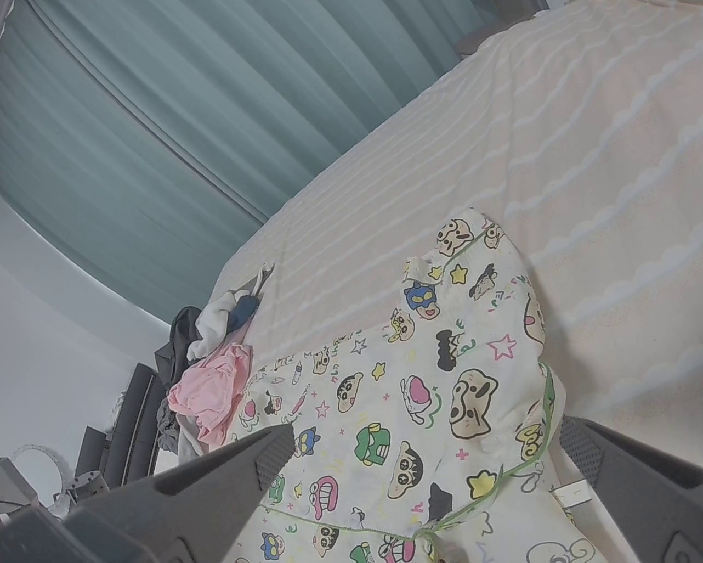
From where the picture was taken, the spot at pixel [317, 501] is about 29 cm away.
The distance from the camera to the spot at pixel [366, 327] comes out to 40 cm.
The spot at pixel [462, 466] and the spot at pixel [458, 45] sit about 158 cm from each other.
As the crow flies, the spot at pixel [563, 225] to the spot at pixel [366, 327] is 29 cm.
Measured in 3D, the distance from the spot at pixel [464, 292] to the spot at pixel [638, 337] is 19 cm.
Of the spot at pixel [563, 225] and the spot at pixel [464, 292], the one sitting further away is the spot at pixel [464, 292].
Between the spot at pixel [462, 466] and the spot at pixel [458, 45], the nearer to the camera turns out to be the spot at pixel [462, 466].
